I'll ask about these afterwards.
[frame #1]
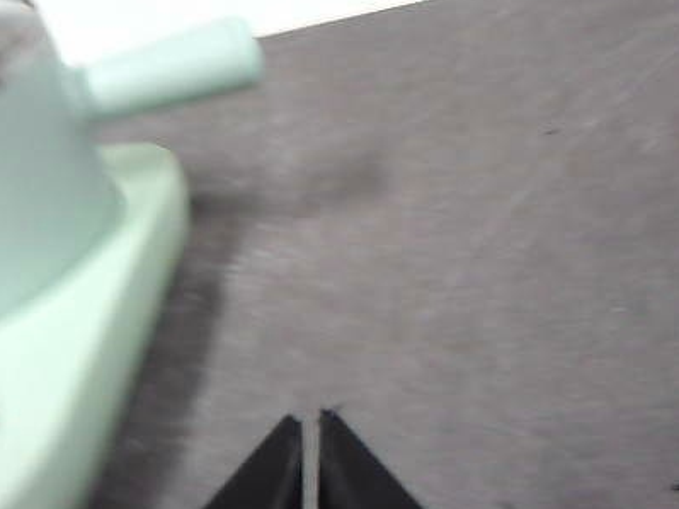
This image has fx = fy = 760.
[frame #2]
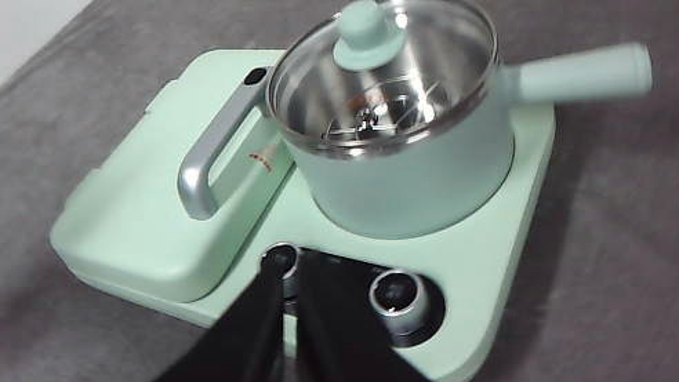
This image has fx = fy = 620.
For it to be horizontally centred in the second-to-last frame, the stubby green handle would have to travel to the right.
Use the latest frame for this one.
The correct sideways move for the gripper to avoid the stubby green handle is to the left.
